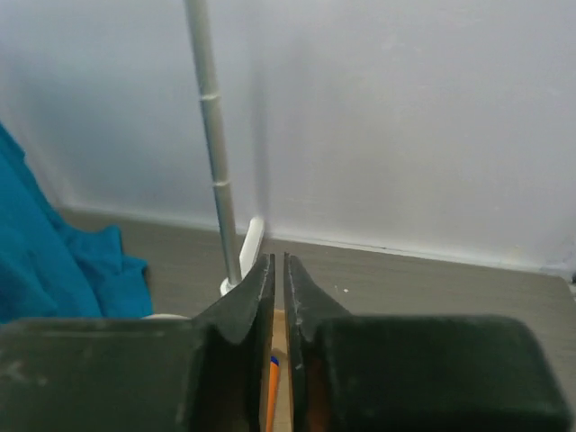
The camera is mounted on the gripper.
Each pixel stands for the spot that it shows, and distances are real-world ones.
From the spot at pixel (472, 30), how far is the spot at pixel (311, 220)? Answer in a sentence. In the real scene, the spot at pixel (472, 30) and the spot at pixel (311, 220) are separated by 412 millimeters, point to point.
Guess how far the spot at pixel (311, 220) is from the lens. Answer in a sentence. The estimated depth of the spot at pixel (311, 220) from the camera is 724 millimeters.
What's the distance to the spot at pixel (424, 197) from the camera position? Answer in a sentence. Measured from the camera, the spot at pixel (424, 197) is 631 millimeters away.
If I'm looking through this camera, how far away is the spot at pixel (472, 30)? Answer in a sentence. The spot at pixel (472, 30) has a depth from the camera of 447 millimeters.
